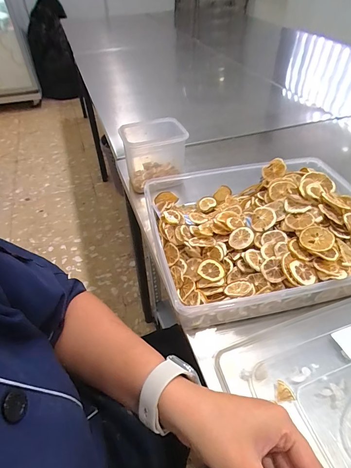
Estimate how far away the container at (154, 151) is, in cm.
62.5
